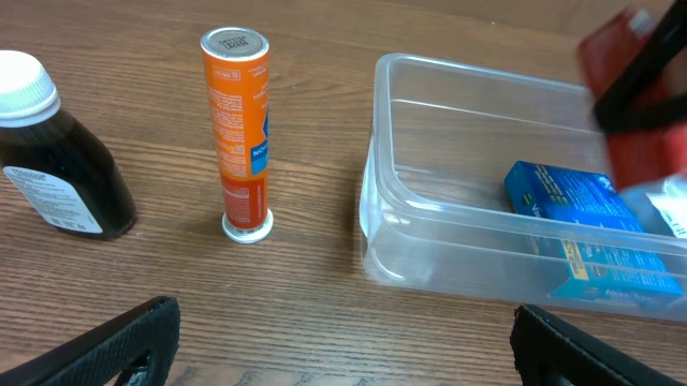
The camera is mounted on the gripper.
If the white cap at x=29, y=100 stays put and the orange bottle at x=234, y=46 is nudged sideways toward it, is the orange bottle at x=234, y=46 nudged right or left?
Answer:
left
Which way, left or right, would the white cap at x=29, y=100 travel in the picture if someone kicked it straight away from the orange bottle at x=234, y=46?
Answer:
left
In standard image coordinates, is the x value of the blue box at x=556, y=193 greater than half the image width?
Answer:
yes
